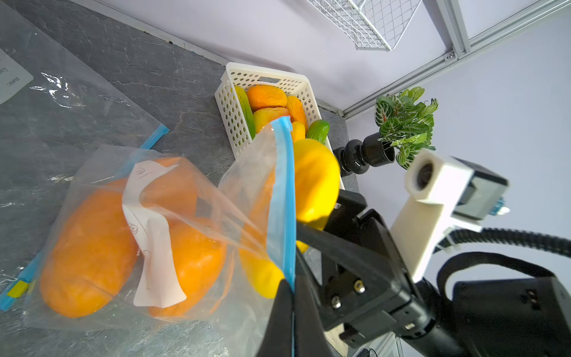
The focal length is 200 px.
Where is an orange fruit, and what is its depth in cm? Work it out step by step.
Location: (264, 95)
Opposite edges: (264, 85), (268, 107)
Size in the image = sqrt((268 - 264)**2 + (107 - 85)**2) = 22 px
Actual size ~ 4.7 cm
Depth = focal length * actual size / size in the image = 200 * 4.7 / 22 = 42.7 cm
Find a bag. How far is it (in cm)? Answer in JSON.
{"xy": [108, 270], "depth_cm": 20.9}
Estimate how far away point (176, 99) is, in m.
0.376
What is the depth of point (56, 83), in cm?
27.0
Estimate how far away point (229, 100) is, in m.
0.394
